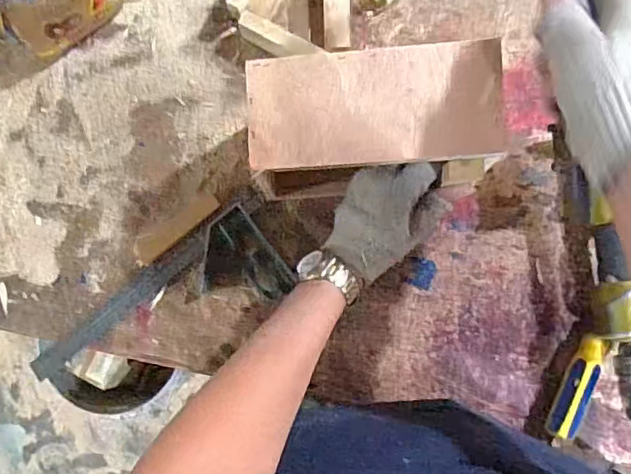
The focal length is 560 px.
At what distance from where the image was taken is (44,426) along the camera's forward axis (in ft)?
4.118

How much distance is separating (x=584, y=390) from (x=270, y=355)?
281mm

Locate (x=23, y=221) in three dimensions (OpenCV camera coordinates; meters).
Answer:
(-0.301, -0.015, 0.559)

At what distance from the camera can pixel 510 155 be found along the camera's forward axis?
21.54 inches

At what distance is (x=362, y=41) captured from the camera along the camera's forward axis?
1.863 ft

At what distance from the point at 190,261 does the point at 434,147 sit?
25.6 centimetres

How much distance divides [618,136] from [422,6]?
0.922 ft

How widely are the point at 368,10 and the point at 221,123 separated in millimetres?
179

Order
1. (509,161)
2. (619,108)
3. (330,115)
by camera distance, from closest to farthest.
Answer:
(619,108), (330,115), (509,161)

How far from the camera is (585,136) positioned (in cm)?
37.2

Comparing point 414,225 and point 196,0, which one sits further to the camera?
point 196,0

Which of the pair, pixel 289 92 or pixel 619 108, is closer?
pixel 619 108

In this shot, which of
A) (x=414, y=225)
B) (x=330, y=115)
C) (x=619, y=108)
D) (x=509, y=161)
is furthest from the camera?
(x=509, y=161)

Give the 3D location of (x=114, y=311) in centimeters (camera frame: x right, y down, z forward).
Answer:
(-20.6, 7.8, 55.2)

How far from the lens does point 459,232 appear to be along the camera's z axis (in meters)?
0.542

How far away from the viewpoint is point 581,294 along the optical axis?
527 millimetres

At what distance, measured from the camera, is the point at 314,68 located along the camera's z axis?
451 mm

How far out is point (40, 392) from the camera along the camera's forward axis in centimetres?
124.6

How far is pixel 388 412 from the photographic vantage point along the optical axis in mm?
477

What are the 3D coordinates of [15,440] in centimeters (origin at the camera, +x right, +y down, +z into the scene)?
(-72.1, 48.7, 124.7)

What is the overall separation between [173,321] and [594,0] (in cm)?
42.9

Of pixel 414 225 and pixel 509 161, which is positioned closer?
pixel 414 225

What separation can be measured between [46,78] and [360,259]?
1.232 feet
